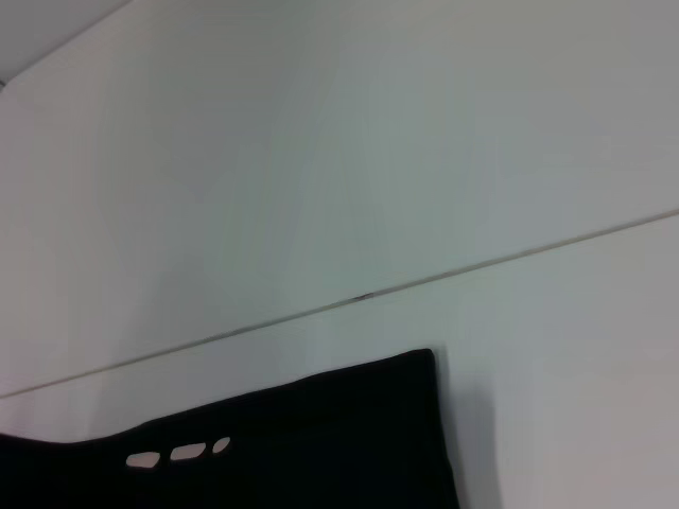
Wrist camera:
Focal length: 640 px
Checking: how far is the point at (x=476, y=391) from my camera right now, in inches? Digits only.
14.5
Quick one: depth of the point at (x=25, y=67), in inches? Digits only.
42.4
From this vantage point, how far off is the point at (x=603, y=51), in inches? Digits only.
17.1
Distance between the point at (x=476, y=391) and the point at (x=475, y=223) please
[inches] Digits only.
4.5
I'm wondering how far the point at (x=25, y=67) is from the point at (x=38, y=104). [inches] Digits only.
6.0
